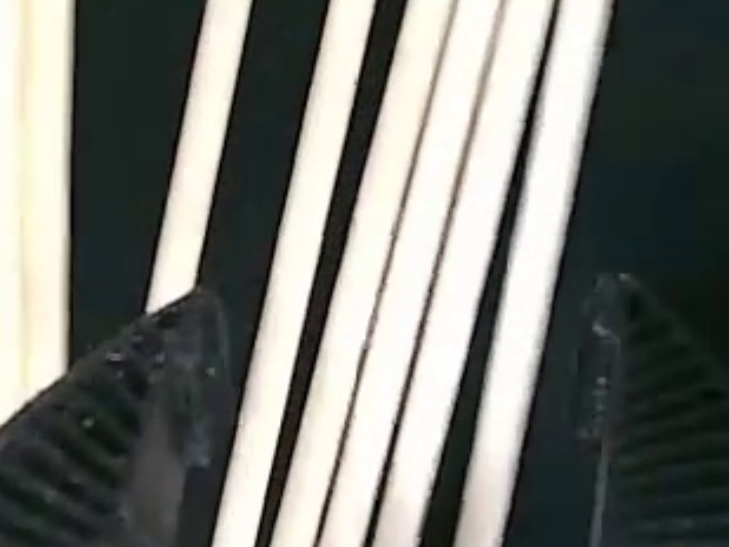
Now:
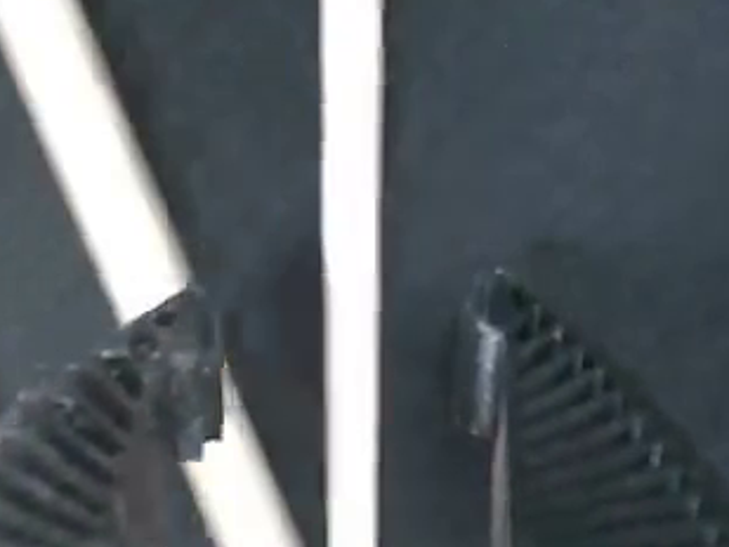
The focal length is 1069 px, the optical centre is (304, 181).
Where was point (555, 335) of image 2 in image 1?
on the gripper
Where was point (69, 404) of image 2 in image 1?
on the gripper
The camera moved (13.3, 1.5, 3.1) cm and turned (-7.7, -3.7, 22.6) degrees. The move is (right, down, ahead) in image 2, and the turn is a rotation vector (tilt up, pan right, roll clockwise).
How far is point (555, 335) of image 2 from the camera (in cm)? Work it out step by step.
Match in image 1: it moves with the camera, so can't triangulate
Depth by eye ≈ 11.8 cm
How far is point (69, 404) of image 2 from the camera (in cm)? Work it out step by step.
Match in image 1: it moves with the camera, so can't triangulate
Depth by eye ≈ 10.8 cm
